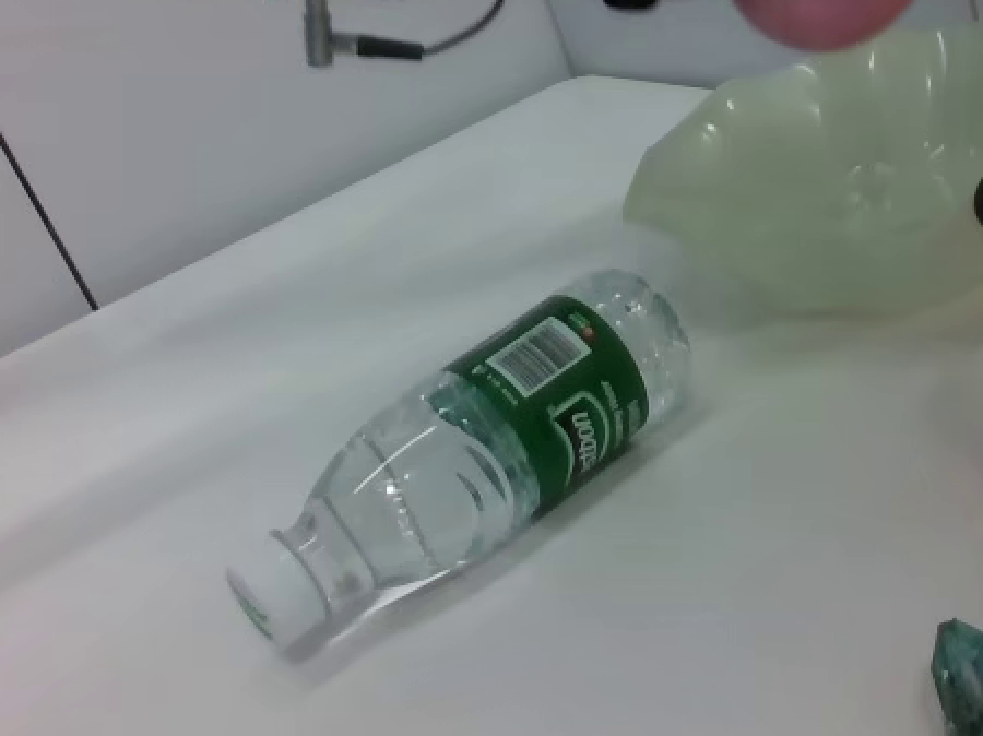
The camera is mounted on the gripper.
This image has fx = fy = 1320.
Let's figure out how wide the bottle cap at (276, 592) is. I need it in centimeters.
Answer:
Probably around 2.3 centimeters.
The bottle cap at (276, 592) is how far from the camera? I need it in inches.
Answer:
Somewhere near 16.4 inches.
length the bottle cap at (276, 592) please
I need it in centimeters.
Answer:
close to 3.3 centimeters
